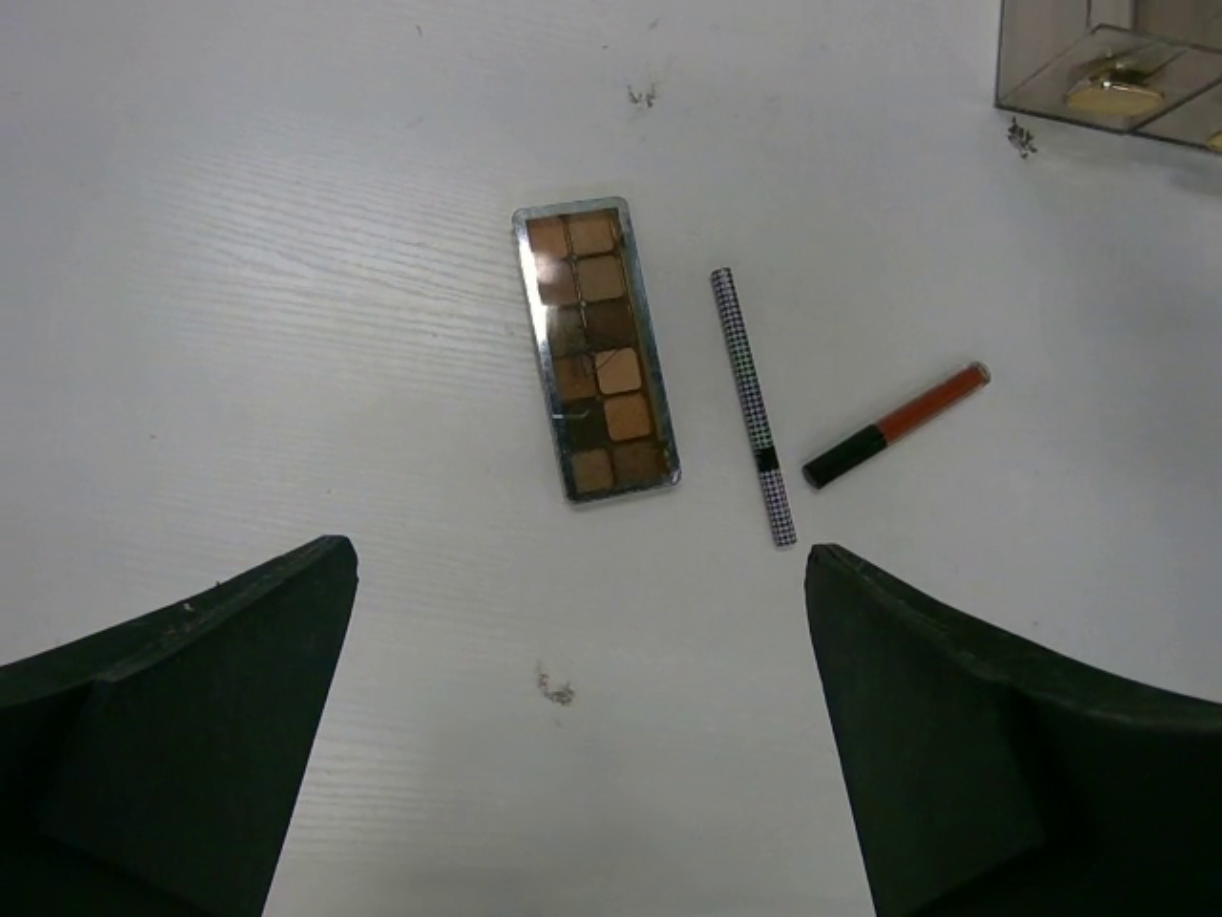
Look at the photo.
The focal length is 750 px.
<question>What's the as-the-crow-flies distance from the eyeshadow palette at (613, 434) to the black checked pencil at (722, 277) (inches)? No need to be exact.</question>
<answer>roughly 3 inches</answer>
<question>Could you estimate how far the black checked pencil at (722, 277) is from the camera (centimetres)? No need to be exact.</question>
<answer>roughly 34 centimetres</answer>
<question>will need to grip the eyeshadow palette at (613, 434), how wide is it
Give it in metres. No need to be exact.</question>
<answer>roughly 0.05 metres</answer>
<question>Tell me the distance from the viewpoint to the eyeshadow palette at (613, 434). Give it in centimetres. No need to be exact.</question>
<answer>roughly 33 centimetres</answer>
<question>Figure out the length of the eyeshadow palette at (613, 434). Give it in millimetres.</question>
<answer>roughly 129 millimetres</answer>
